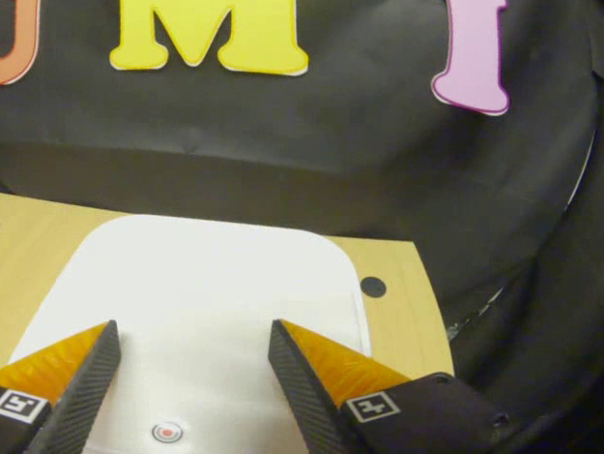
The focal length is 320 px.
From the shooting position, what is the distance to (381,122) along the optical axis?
0.497 m

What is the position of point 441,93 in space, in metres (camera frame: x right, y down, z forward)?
(0.261, -0.239, 0.446)

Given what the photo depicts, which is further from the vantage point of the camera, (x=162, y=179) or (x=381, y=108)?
(x=162, y=179)

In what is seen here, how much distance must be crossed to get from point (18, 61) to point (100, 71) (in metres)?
0.225

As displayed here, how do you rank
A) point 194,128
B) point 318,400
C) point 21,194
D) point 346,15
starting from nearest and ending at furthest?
point 318,400
point 346,15
point 194,128
point 21,194

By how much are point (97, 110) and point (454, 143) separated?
0.694 m

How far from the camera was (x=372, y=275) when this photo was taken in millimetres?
612

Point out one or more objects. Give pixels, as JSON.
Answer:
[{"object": "lid", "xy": [205, 299]}]

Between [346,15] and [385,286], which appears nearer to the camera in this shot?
[346,15]

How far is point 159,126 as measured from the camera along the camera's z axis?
497 mm

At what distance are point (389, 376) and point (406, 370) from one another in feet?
1.423

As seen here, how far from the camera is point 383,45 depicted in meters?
0.407

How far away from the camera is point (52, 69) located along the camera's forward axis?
1.235 ft

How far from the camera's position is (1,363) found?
0.859 ft

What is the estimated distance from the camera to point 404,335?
1.670 ft

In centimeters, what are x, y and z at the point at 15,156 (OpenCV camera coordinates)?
(-67.4, -19.0, 48.3)

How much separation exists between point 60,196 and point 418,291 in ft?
2.862

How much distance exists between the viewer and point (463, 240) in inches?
26.83
